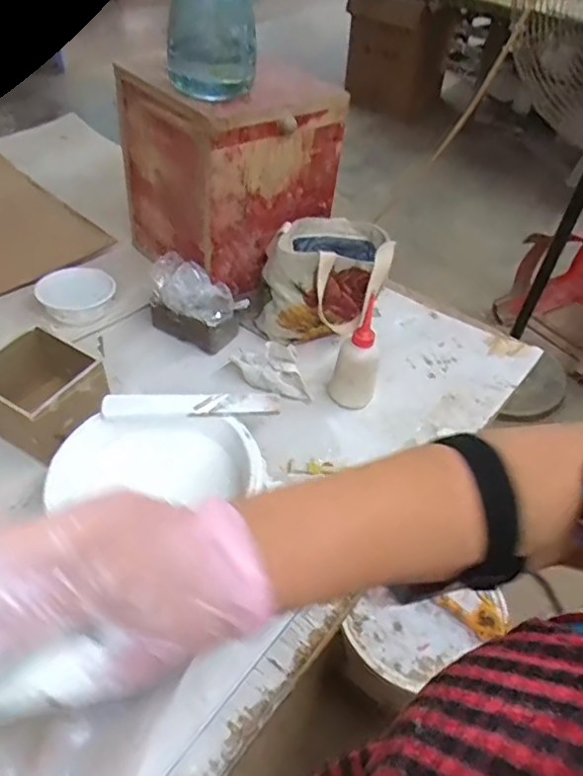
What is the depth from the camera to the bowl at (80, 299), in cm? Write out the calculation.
Edge pixels: (33, 292), (116, 292)
True size across the line of sight ≈ 12.7 cm
Apparent size = 116 - 33 = 83 px
Focal length ≈ 570 px
Depth = focal length · true size / apparent size = 570 · 12.7 / 83 = 87.2 cm
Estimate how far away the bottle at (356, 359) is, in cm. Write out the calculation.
Edge pixels: (374, 295), (340, 406)
True size across the line of sight ≈ 15.7 cm
Apparent size = √((374 - 340)² + (406 - 295)²) = 116 px
Depth = focal length · true size / apparent size = 570 · 15.7 / 116 = 77.1 cm
